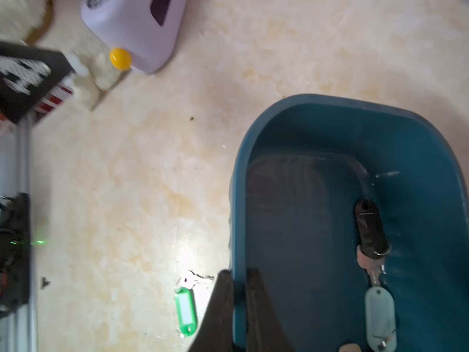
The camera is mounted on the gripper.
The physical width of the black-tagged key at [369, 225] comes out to 24 mm.
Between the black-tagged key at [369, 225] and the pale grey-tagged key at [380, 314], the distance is 72 mm.
